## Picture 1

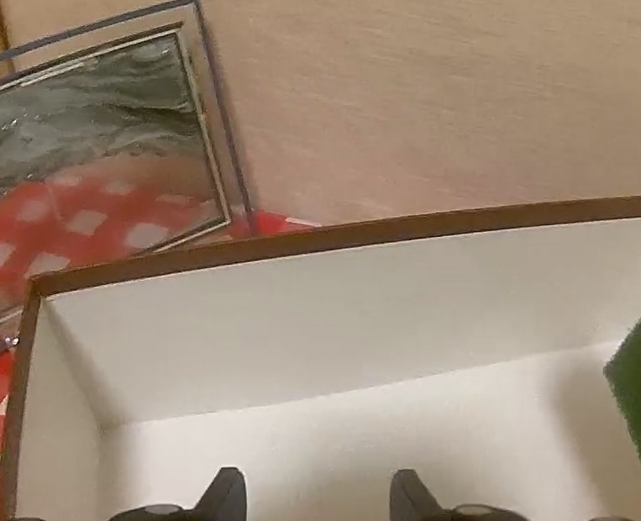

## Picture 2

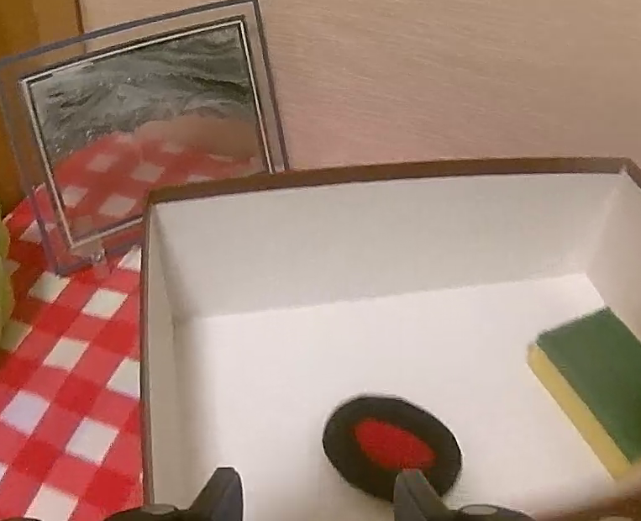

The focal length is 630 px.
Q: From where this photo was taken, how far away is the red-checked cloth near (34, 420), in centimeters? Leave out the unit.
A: 37.4
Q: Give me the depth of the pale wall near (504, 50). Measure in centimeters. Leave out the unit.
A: 46.4
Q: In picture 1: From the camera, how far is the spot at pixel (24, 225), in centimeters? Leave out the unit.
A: 35.7
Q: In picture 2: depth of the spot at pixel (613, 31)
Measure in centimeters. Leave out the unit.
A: 41.9
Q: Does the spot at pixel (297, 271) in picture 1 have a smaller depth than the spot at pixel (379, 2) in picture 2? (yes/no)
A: Yes.
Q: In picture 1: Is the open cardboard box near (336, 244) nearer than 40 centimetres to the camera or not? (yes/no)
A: Yes.
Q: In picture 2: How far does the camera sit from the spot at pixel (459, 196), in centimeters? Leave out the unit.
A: 41.3
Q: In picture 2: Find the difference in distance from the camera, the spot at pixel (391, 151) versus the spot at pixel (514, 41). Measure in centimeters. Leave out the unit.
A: 10.2
